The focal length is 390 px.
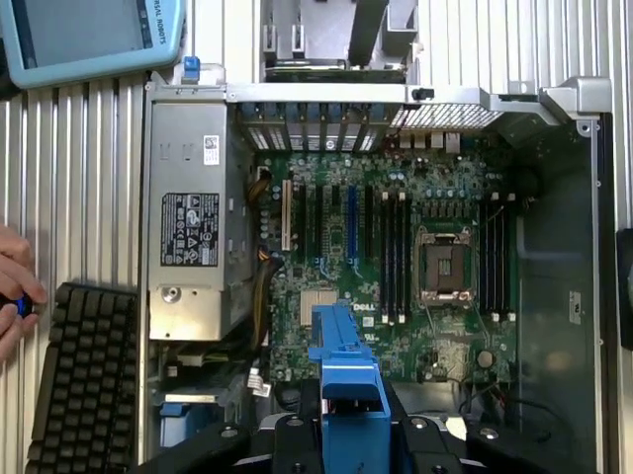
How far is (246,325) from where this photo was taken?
0.419m

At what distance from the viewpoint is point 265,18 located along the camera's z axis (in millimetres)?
501

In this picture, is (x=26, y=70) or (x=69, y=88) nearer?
(x=26, y=70)

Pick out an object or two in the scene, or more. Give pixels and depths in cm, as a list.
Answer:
- keyboard (84, 375): 46.9 cm
- motherboard (396, 248): 48.5 cm
- teach pendant (90, 34): 48.3 cm

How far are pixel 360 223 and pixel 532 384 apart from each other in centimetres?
27.7

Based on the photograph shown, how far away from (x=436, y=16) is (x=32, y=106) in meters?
0.551

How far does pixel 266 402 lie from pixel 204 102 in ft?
1.142

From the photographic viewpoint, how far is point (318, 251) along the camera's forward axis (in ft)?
1.571

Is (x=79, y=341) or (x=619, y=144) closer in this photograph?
(x=79, y=341)

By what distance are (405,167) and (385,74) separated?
0.373 feet

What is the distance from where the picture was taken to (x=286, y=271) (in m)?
0.484

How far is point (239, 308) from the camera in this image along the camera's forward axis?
395 mm

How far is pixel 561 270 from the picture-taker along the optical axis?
0.401m

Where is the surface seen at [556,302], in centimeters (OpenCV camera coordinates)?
(25.5, 6.5, 40.9)

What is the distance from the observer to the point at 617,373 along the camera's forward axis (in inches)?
13.27

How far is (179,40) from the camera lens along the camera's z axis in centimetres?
48.3

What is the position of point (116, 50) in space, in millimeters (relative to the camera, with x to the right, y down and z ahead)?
(-250, -239, 482)
